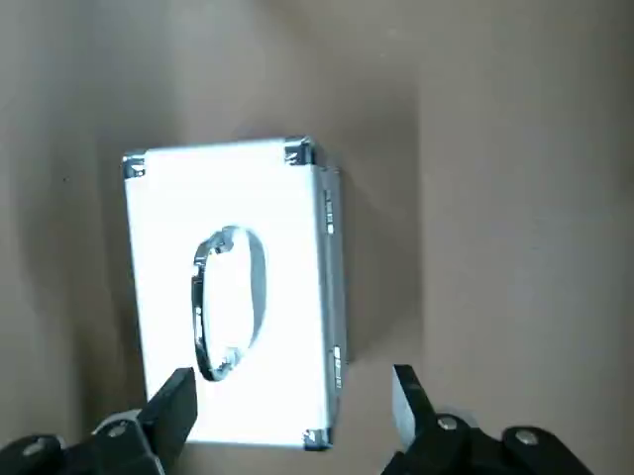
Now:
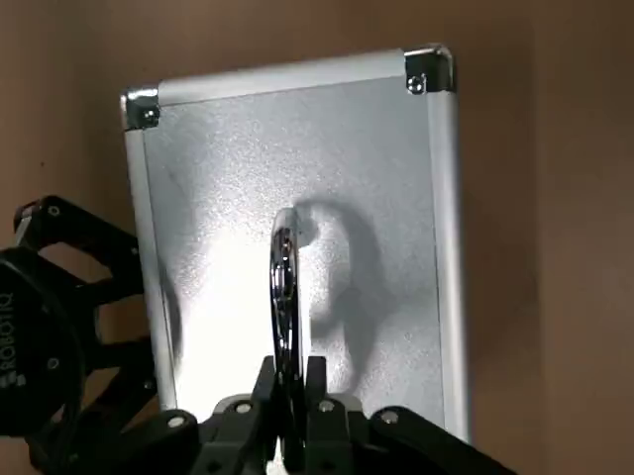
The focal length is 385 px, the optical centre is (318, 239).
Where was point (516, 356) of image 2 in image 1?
[407, 336]
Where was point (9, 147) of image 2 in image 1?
[41, 168]
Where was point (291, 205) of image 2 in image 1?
[221, 227]
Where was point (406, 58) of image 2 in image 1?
[285, 145]
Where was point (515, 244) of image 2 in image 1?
[406, 254]
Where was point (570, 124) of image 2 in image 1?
[444, 169]
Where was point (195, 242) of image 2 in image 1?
[164, 247]
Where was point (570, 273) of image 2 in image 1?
[444, 276]
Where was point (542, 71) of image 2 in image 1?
[425, 130]
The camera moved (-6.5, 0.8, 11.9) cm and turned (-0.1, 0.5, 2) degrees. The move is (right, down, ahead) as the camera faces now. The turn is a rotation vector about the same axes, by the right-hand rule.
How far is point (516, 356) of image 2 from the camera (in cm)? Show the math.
Same point in image 1: (407, 336)
Lens distortion: small
With the camera's turn undone = (407, 336) rotated by (0.1, -0.5, -2) degrees = (407, 332)
Shift in x = 407 - 516 = -109 px
Pixels from centre = 407 - 318 = 89 px
Depth = (focal length · move right - pixels from centre · move ahead) / shift = (385 · (-6.5) - 89 · 11.9) / (-109) = (-2502.5 - 1059.1) / (-109) = -3561.6 / (-109) = 32.7 cm
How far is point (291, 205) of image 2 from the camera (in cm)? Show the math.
Same point in image 1: (221, 227)
Lens distortion: small
With the camera's turn undone = (221, 227) rotated by (0.1, -0.5, -2) degrees = (217, 230)
Shift in x = 217 - 291 = -74 px
Pixels from centre = 217 - 318 = -101 px
Depth = (focal length · move right - pixels from centre · move ahead) / shift = (385 · (-6.5) - (-101) · 11.9) / (-74) = (-2502.5 - (-1201.9)) / (-74) = -1300.6 / (-74) = 17.6 cm
